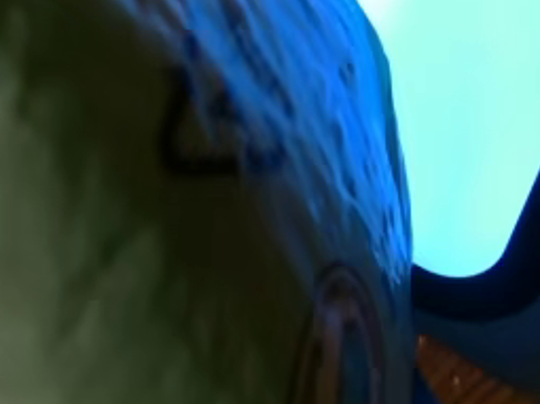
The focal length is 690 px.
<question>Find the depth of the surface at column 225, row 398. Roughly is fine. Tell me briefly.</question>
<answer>Estimated at 5 centimetres.</answer>
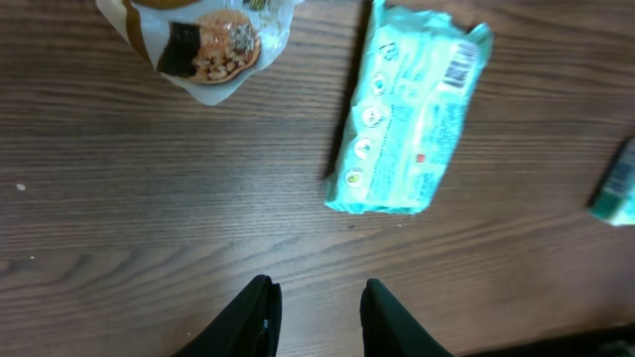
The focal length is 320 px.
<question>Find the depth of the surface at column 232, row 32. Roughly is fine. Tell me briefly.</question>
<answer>Estimated at 14 centimetres.</answer>
